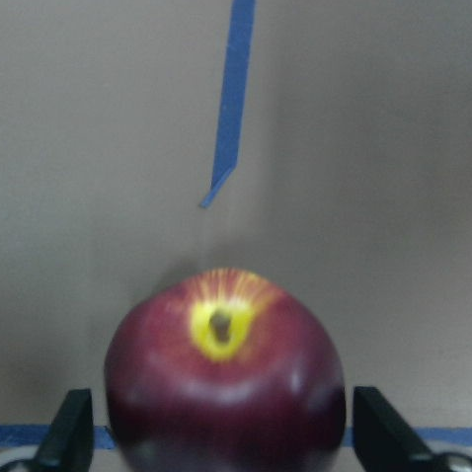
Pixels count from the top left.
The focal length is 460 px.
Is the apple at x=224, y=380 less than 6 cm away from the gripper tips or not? Yes
